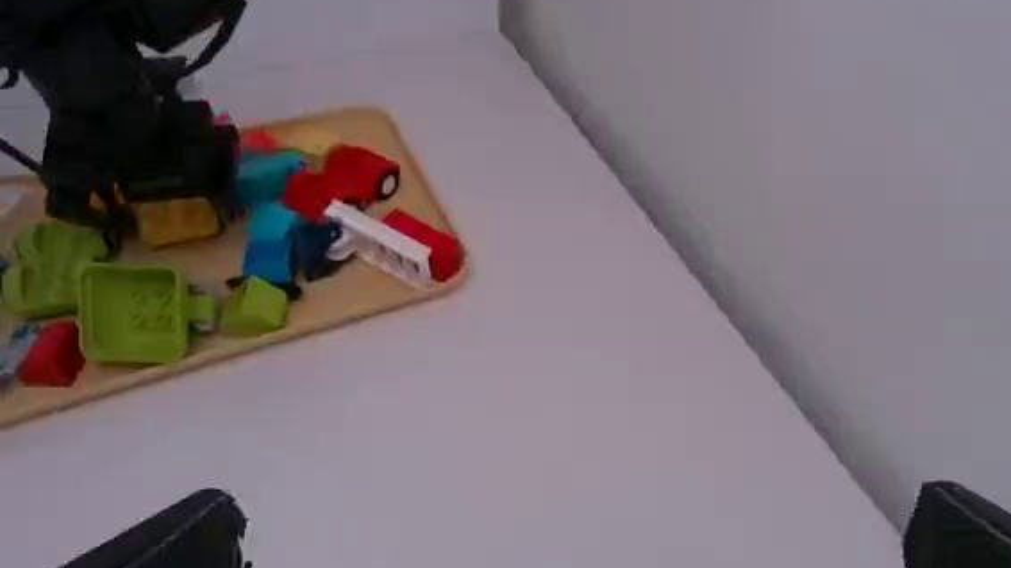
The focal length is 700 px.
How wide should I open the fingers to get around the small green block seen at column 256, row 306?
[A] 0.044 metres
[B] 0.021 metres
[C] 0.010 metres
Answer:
A
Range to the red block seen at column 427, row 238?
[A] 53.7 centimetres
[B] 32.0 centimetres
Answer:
A
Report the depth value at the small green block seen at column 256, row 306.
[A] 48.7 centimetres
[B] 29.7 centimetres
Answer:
A
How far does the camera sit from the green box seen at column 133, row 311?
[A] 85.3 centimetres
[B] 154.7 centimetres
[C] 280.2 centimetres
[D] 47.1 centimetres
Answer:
D
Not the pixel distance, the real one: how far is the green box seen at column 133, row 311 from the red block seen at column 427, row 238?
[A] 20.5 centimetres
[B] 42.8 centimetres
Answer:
A
